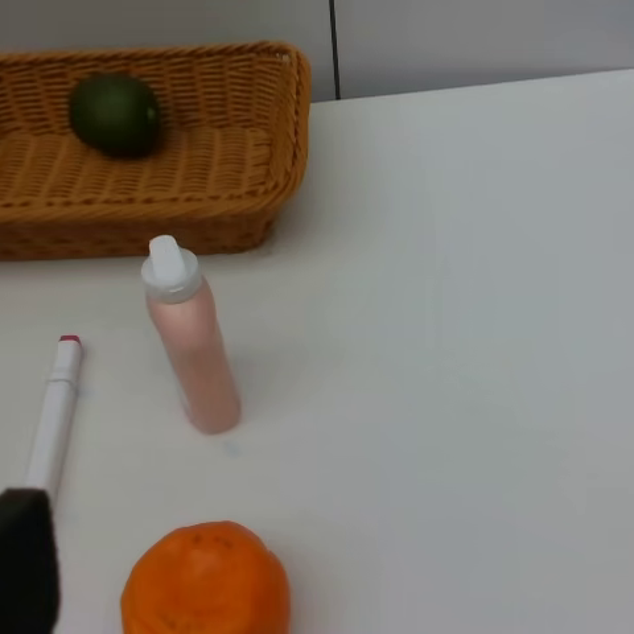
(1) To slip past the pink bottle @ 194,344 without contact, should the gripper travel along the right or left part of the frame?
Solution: right
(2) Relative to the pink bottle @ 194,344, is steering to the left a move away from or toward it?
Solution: toward
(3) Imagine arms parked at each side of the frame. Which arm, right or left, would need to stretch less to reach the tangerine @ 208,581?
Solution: left
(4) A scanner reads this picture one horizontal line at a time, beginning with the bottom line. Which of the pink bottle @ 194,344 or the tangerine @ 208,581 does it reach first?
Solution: the tangerine
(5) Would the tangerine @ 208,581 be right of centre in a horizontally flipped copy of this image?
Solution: yes
